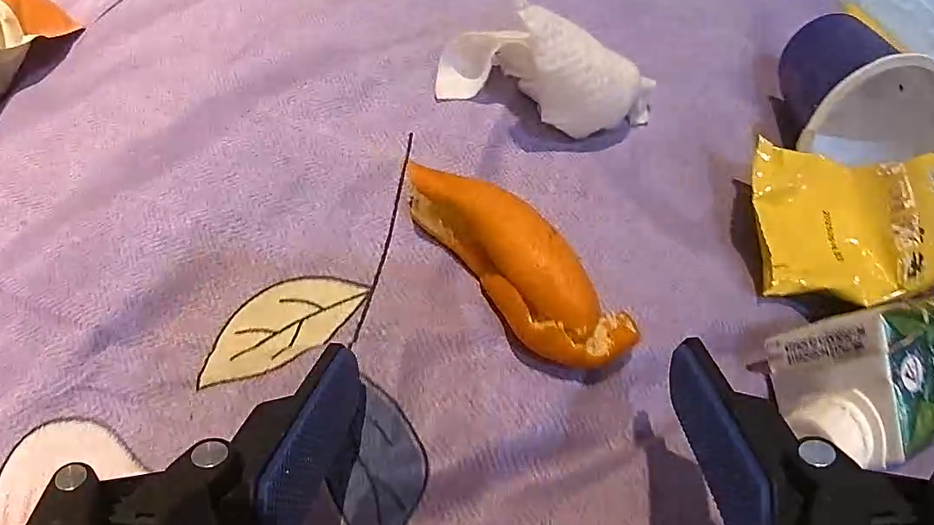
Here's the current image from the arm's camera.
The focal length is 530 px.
In a horizontally flipped copy of this image, which side of the purple paper cup would the orange peel be on, right or left? Answer in JSON.
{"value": "right"}

Suppose someone at the camera is told the orange peel is rightward of the purple paper cup. Were they told the truth? Answer in JSON.
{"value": "no"}

